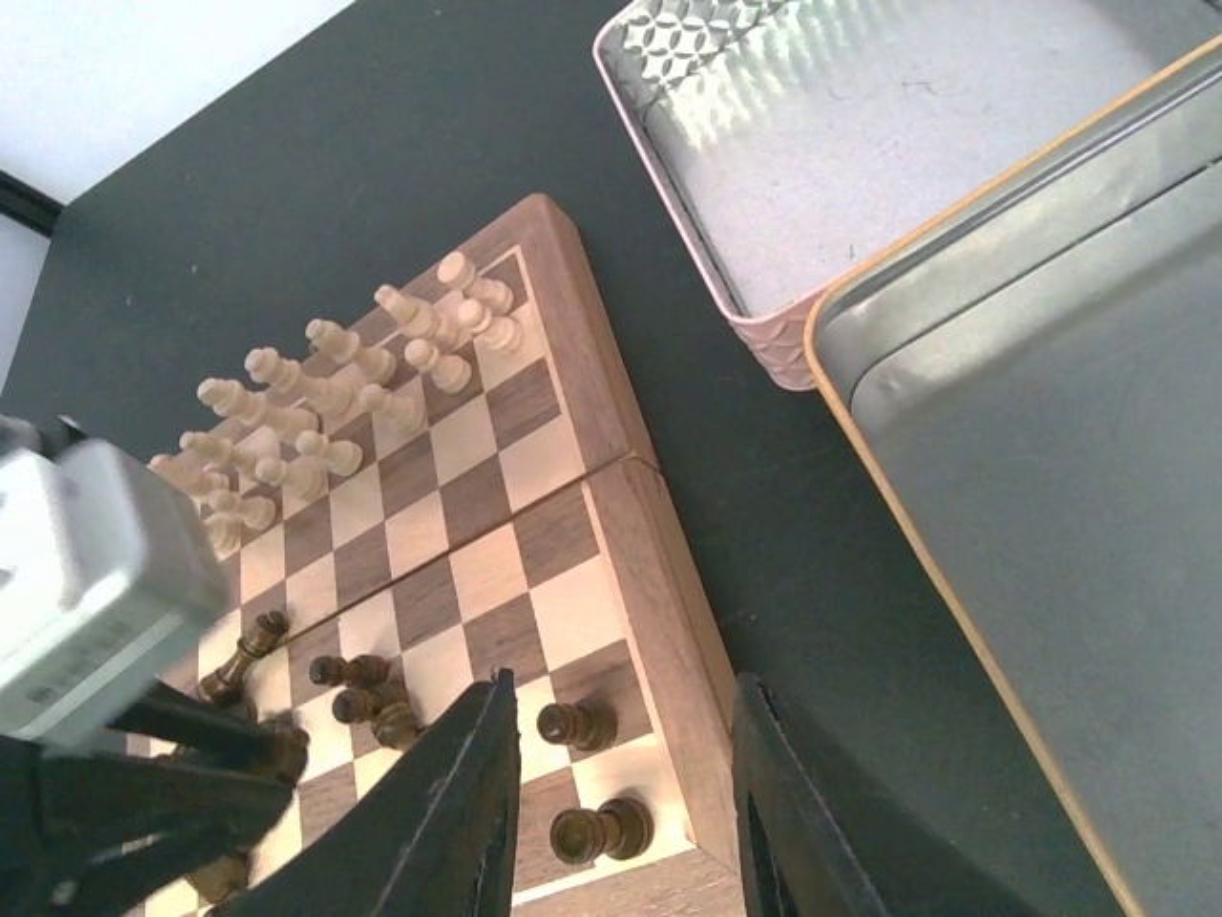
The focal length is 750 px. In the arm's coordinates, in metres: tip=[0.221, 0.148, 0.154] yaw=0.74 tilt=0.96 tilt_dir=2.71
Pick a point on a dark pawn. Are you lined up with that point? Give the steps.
Dark pawn: pixel (617, 831)
Spot straight below the gripper: (871, 752)
Offset right in the image ≈ -0.063 m
Offset up in the image ≈ -0.021 m
Image right, in the arm's axes = (cos(yaw), sin(yaw)) = (cos(0.74), sin(0.74)) = (0.738, 0.674)
Image up, in the arm's axes = (-sin(yaw), cos(yaw)) = (-0.674, 0.738)
Move = offset right × image right + offset up × image up = -0.063 × (0.738, 0.674) + (-0.021) × (-0.674, 0.738) = (-0.032, -0.058) m
Target = tip + move = (0.221, 0.148) + (-0.032, -0.058) = (0.189, 0.090) m
Distance to move = √((-0.032)² + (-0.058)²) = 0.066 m
Lined up (within 0.02 m)? 0.066 ≥ 0.02, so no
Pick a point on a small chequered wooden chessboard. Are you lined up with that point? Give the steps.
Small chequered wooden chessboard: pixel (506, 535)
Spot straight below the gripper: (871, 752)
Offset right in the image ≈ -0.115 m
Offset up in the image ≈ 0.075 m
Image right, in the arm's axes = (cos(yaw), sin(yaw)) = (cos(0.74), sin(0.74)) = (0.738, 0.674)
Image up, in the arm's axes = (-sin(yaw), cos(yaw)) = (-0.674, 0.738)
Move = offset right × image right + offset up × image up = -0.115 × (0.738, 0.674) + 0.075 × (-0.674, 0.738) = (-0.135, -0.022) m
Target = tip + move = (0.221, 0.148) + (-0.135, -0.022) = (0.086, 0.126) m
Distance to move = √((-0.135)² + (-0.022)²) = 0.137 m
Lined up (within 0.02 m)? 0.137 ≥ 0.02, so no
